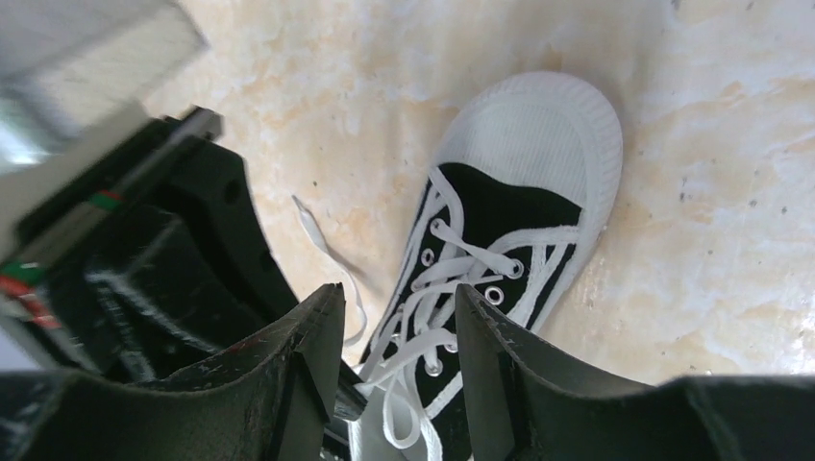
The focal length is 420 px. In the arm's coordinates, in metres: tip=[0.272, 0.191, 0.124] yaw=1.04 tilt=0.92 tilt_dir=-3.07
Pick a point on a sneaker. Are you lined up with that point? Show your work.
Sneaker: pixel (519, 194)
Spot straight below the gripper: (467, 263)
Error right in the image ≈ 0.018 m
Error up in the image ≈ 0.032 m
Image right, in the arm's axes = (cos(yaw), sin(yaw)) = (cos(1.04), sin(1.04)) = (0.506, 0.862)
Image up, in the arm's axes = (-sin(yaw), cos(yaw)) = (-0.862, 0.506)
Move = error right × image right + error up × image up = 0.018 × (0.506, 0.862) + 0.032 × (-0.862, 0.506) = (-0.018, 0.032) m
Goal = tip + move = (0.272, 0.191) + (-0.018, 0.032) = (0.254, 0.223) m
Distance to move = √((-0.018)² + 0.032²) = 0.037 m
Lined up (within 0.02 m)? 0.037 ≥ 0.02, so no
